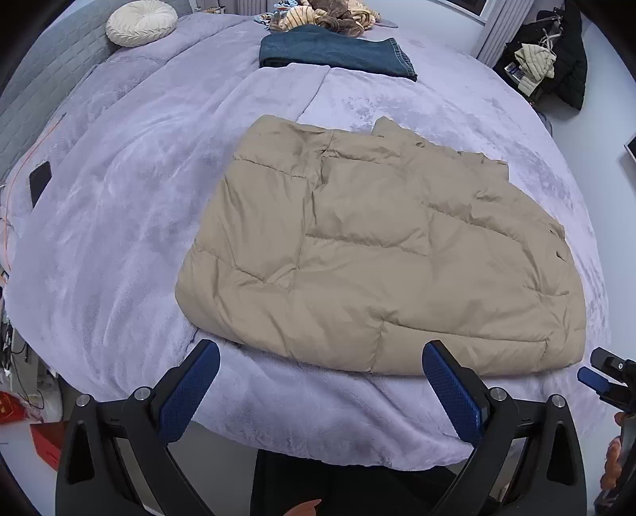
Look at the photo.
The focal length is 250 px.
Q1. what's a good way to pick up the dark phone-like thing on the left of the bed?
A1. grip it gently by its edges

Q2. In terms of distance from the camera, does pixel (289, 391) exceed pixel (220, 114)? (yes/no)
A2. No.

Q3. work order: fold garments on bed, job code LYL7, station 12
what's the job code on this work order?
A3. LYL7

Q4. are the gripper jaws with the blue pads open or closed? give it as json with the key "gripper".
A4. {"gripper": "open"}

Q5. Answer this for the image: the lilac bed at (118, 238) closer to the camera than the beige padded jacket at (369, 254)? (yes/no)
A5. No.

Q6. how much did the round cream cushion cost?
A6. i can't tell its price from a photo.

